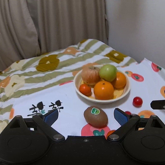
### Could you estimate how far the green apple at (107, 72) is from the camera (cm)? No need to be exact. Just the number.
27

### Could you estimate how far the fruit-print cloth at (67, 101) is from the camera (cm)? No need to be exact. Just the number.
31

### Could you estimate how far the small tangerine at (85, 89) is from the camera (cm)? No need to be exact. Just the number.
29

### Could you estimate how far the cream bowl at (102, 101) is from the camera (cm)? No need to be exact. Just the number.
25

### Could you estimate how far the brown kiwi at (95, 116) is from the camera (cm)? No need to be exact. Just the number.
21

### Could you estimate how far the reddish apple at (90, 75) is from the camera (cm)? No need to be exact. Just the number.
31

